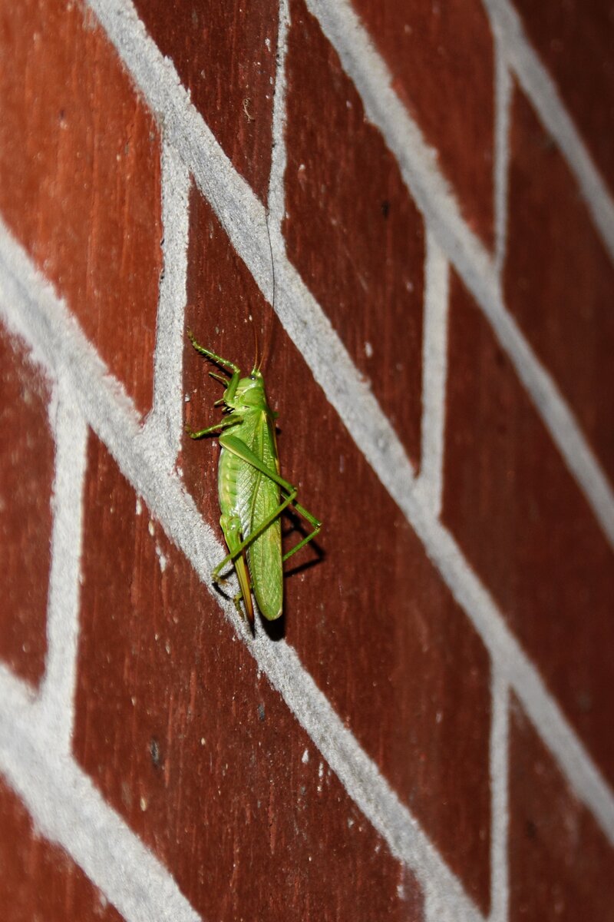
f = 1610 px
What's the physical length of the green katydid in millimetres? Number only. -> 54
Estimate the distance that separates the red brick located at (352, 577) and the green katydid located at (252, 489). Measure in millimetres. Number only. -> 35
